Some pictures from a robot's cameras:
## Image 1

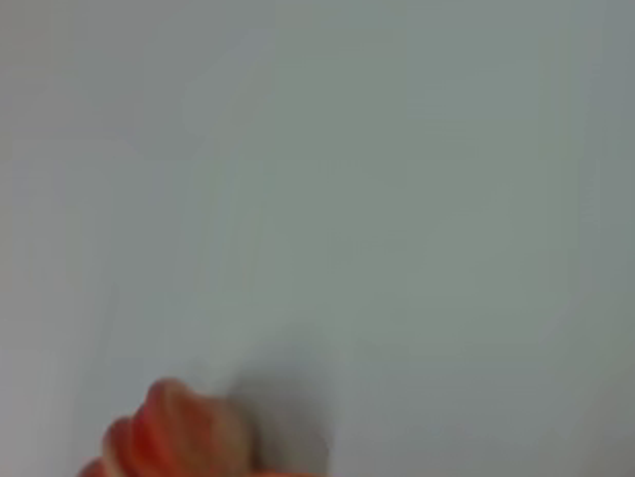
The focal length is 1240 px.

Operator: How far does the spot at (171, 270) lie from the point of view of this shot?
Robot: 44.0 centimetres
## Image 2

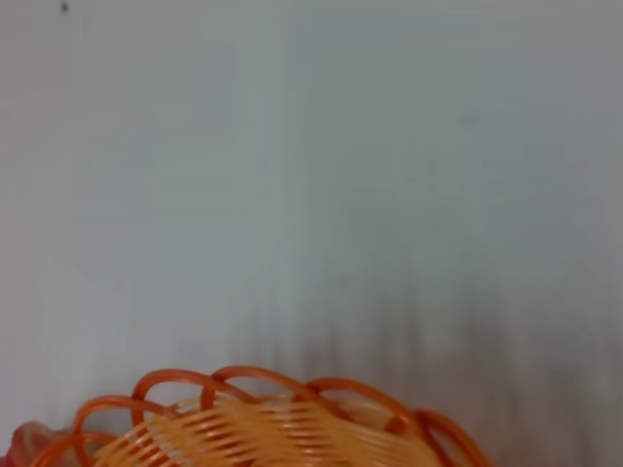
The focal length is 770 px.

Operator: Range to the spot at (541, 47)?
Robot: 21.5 centimetres
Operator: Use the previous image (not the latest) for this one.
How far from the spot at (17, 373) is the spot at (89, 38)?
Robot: 14.1 centimetres
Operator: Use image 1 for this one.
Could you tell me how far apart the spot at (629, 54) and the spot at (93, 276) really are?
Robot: 24.6 centimetres
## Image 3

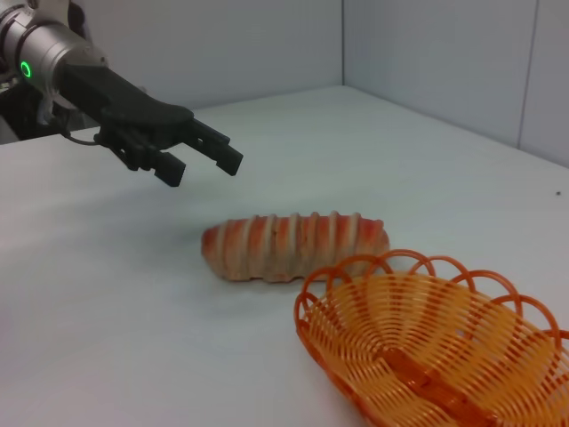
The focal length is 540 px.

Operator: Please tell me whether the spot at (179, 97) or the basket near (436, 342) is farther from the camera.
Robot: the spot at (179, 97)
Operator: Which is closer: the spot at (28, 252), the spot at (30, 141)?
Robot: the spot at (28, 252)
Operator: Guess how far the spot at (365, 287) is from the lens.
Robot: 35.5 centimetres
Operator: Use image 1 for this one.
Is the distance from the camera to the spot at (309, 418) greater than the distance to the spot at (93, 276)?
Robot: no
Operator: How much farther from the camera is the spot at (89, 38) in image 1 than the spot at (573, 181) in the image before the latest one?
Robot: 32.9 centimetres
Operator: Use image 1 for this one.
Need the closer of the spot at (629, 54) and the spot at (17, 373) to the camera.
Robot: the spot at (629, 54)
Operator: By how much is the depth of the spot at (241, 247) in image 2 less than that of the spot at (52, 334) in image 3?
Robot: 9.4 centimetres
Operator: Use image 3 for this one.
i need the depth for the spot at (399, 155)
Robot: 64.7 centimetres
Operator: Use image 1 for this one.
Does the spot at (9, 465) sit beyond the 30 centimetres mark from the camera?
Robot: yes
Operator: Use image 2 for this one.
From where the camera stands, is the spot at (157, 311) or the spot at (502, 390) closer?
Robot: the spot at (502, 390)
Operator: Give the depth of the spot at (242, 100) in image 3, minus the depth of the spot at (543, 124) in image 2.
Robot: 73.2 centimetres
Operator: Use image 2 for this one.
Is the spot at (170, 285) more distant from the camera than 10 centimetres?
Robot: yes
